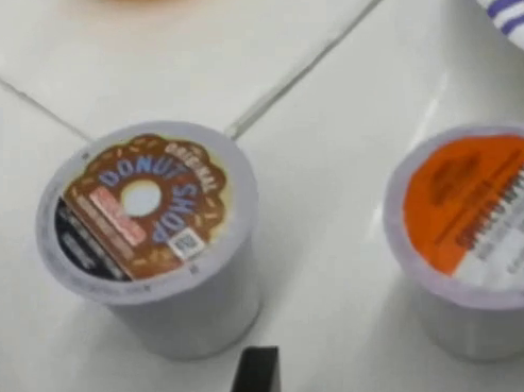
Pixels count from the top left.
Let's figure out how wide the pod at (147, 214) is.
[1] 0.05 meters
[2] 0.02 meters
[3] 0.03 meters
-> [1] 0.05 meters
